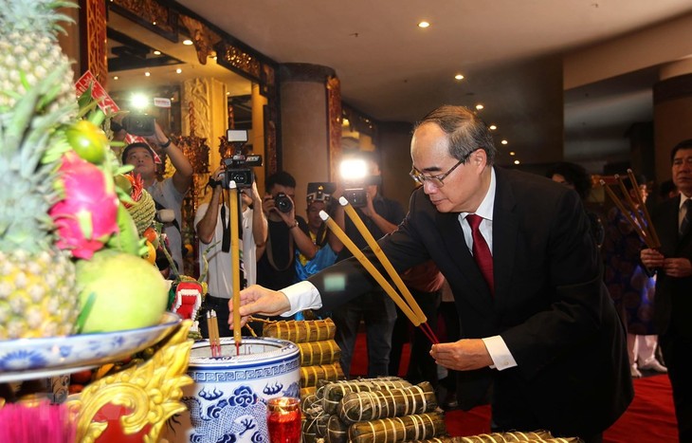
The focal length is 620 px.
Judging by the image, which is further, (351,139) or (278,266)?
(351,139)

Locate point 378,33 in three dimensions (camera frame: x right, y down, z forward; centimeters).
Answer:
(33, -192, 632)

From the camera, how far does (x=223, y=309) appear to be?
3.07 metres

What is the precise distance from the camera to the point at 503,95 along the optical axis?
9250 mm

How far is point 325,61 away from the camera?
725 centimetres

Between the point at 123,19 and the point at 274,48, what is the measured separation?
2343 mm

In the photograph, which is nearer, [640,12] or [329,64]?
[640,12]

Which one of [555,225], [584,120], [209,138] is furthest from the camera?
[584,120]

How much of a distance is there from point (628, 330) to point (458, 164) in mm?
3873

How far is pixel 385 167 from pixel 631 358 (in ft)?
22.6

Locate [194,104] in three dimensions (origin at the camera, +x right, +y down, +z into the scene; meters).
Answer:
(-1.32, -1.02, 5.40)

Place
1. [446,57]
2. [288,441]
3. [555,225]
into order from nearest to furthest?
[288,441], [555,225], [446,57]

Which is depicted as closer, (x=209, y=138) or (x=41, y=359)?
(x=41, y=359)

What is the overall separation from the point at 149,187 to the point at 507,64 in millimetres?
5770

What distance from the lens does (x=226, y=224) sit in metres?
3.16

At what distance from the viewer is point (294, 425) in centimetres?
82

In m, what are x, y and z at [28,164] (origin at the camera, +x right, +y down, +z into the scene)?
(-0.24, -0.04, 0.47)

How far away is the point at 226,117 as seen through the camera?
19.3ft

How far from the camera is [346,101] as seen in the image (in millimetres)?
9391

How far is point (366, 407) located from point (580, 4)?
5620 mm

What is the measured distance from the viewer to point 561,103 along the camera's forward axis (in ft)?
32.4

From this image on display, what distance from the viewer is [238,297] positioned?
974 mm

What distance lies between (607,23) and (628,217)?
14.5ft
